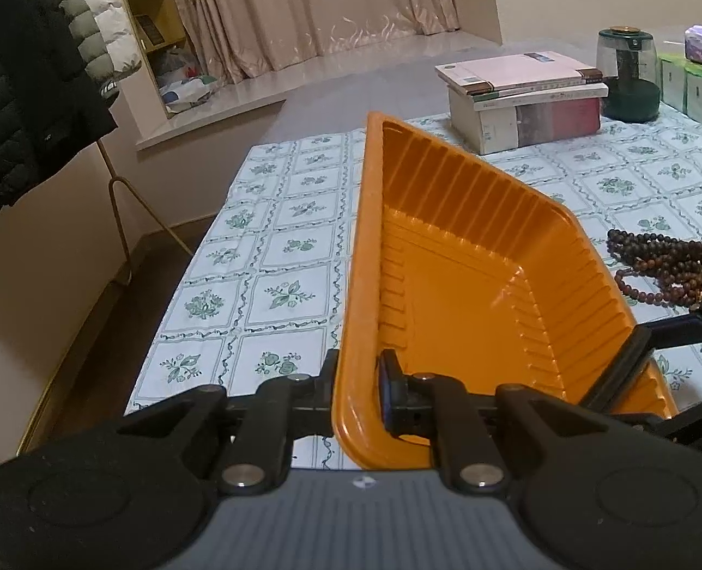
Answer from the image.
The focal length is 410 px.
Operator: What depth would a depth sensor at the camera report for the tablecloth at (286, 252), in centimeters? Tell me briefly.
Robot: Measured from the camera, the tablecloth at (286, 252) is 45.3cm away.
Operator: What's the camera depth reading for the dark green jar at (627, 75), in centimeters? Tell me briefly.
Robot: The depth of the dark green jar at (627, 75) is 49.3cm.
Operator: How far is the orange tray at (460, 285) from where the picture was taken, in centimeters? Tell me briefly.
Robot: Along the camera's viewing axis, the orange tray at (460, 285) is 28.2cm out.
